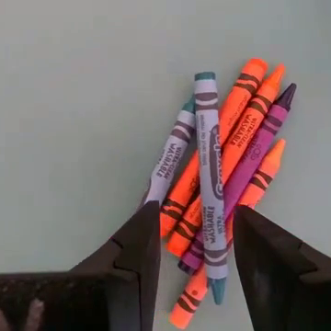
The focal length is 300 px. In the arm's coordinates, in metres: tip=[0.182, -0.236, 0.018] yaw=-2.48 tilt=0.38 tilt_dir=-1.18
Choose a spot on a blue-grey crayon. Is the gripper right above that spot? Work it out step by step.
Blue-grey crayon: at (209, 174)
Going straight down, the gripper lands at: (189, 211)
Offset right in the picture ≈ 0.006 m
Offset up in the picture ≈ 0.016 m
Picture right, in the arm's axes = (cos(yaw), sin(yaw)) = (cos(-2.48), sin(-2.48)) = (-0.789, -0.614)
Picture up, in the arm's axes = (-sin(yaw), cos(yaw)) = (0.614, -0.789)
Move = offset right × picture right + offset up × picture up = 0.006 × (-0.789, -0.614) + 0.016 × (0.614, -0.789) = (0.005, -0.016) m
New position = tip + move = (0.182, -0.236) + (0.005, -0.016) = (0.187, -0.252) m
Length of the move = √(0.005² + (-0.016)²) = 0.017 m
Lined up (within 0.02 m)? 0.017 < 0.02, so yes
